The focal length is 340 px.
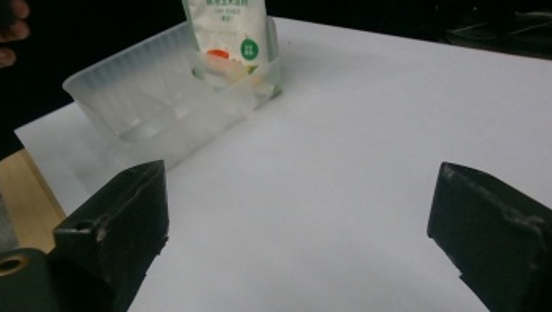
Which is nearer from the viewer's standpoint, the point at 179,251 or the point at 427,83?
the point at 179,251

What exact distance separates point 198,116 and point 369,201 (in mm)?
197

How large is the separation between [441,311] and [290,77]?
0.353 metres

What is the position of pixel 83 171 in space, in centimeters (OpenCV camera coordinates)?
(-23.1, 1.9, 40.0)

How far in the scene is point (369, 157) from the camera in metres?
0.335

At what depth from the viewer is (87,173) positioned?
395 millimetres

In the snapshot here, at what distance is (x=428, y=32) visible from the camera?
1839mm

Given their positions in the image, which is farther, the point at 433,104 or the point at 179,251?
the point at 433,104

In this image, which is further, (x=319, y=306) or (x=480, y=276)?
(x=319, y=306)

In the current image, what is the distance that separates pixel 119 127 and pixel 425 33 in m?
1.797

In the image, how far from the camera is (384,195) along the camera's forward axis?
297 millimetres

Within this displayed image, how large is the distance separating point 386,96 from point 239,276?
276mm

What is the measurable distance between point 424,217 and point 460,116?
0.145m

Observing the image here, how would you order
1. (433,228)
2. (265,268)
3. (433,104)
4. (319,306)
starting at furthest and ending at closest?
(433,104), (265,268), (319,306), (433,228)

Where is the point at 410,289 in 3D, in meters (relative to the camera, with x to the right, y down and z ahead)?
(0.091, 0.091, 0.230)

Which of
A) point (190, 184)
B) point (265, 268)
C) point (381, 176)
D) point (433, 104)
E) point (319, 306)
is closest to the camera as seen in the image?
point (319, 306)

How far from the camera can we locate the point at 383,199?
0.961 feet

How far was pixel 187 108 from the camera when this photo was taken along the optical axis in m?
0.454

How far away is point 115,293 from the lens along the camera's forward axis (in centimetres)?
6.7

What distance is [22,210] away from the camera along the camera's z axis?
37.4cm

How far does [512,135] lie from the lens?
1.069ft

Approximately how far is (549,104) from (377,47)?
0.233 m

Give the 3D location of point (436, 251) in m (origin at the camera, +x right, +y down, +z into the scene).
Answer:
(0.116, 0.070, 0.248)
